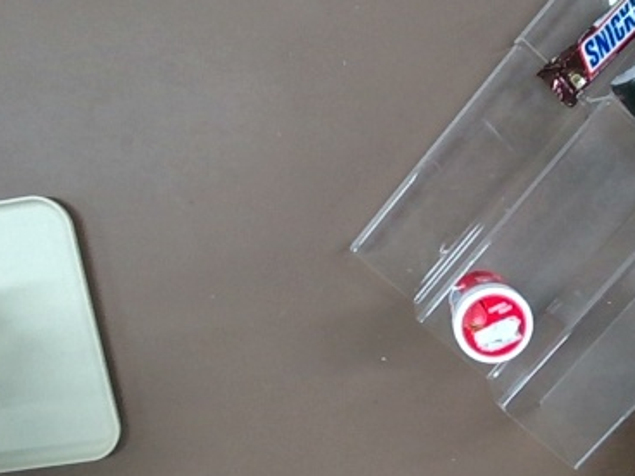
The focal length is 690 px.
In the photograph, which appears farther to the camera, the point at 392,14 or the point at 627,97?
the point at 392,14

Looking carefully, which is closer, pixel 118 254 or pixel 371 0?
pixel 371 0

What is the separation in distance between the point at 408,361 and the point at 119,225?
0.950ft

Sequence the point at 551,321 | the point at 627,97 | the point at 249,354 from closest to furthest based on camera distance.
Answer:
the point at 627,97 → the point at 551,321 → the point at 249,354

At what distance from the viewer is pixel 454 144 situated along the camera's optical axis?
0.595m

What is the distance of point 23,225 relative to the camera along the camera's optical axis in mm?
658

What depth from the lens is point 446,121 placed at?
59.5 centimetres

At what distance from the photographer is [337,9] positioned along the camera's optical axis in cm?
59.7

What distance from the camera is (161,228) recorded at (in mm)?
644

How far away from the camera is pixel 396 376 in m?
0.628

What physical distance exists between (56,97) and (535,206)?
430 millimetres

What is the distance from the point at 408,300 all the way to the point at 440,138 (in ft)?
0.488

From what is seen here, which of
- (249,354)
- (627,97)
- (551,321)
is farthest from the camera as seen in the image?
(249,354)

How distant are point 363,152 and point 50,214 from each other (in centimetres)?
28.5

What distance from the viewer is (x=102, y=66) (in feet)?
2.074

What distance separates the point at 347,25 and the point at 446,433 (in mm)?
379

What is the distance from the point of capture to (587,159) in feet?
1.898

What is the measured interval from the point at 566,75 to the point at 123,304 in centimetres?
43.6

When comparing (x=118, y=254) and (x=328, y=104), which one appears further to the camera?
(x=118, y=254)

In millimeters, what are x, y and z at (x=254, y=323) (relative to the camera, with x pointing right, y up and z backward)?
(-58, -79, -642)

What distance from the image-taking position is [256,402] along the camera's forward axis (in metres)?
0.651

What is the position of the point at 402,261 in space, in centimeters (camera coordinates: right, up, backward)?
(7.7, -2.1, -61.5)

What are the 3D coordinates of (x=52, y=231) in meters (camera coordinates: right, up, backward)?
(-0.235, 0.004, -0.654)
